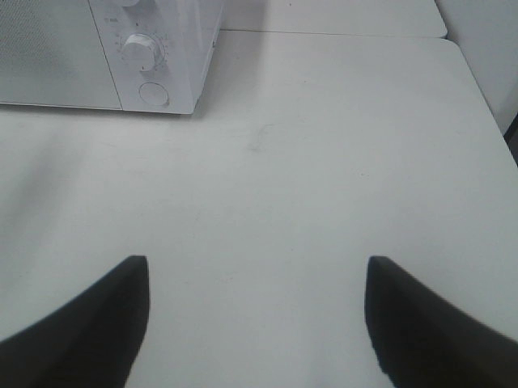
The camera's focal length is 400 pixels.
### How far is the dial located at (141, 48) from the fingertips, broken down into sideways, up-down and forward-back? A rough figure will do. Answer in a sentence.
The move that takes the tool tip to the dial located at (141, 48), in its own frame, is 12 centimeters to the left, 5 centimeters up and 36 centimeters forward.

